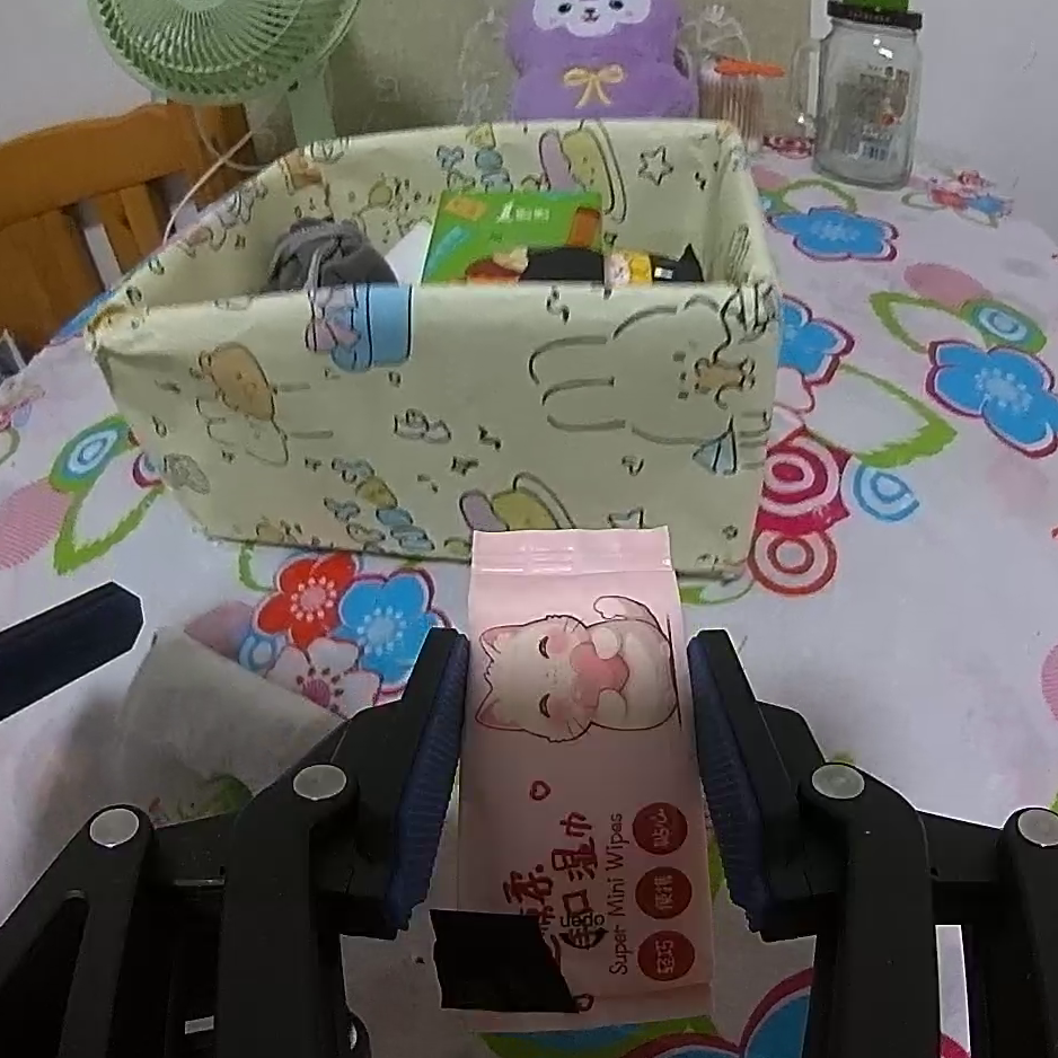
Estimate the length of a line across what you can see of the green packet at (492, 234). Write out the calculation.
Actual size ≈ 5.0 cm
Opposite edges: (433, 235), (601, 233)
Apparent size = √((601 − 433)² + (235 − 233)²) = 168 px
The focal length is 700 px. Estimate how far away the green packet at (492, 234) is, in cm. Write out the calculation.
Depth = focal length × actual size ÷ apparent size = 700 × 5.0 ÷ 168 = 20.8 cm
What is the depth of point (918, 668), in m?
0.179
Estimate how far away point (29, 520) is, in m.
0.256
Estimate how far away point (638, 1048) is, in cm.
11.3
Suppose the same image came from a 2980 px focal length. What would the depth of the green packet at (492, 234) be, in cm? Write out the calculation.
Depth = focal length × actual size ÷ apparent size = 2980 × 5.0 ÷ 168 = 88.7 cm
